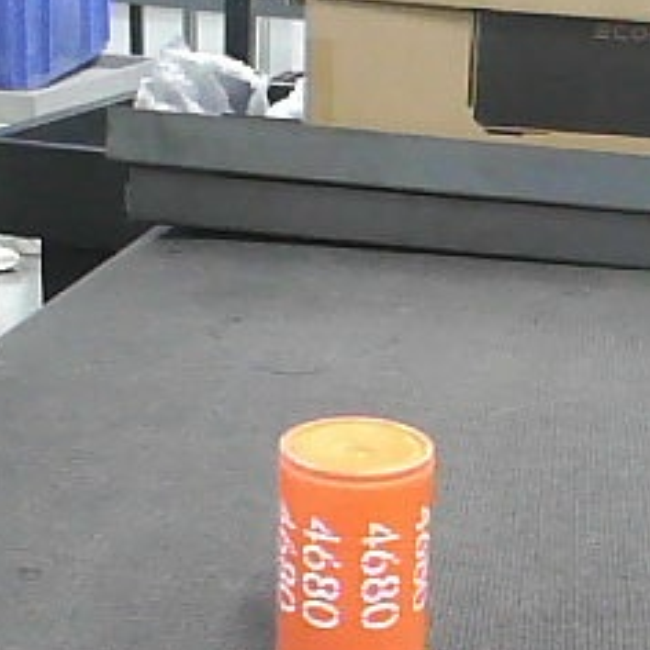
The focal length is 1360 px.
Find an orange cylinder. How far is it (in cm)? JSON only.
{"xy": [356, 565], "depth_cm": 37.7}
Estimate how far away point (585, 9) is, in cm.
86.2
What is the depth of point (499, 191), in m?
0.883
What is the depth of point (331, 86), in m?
0.888
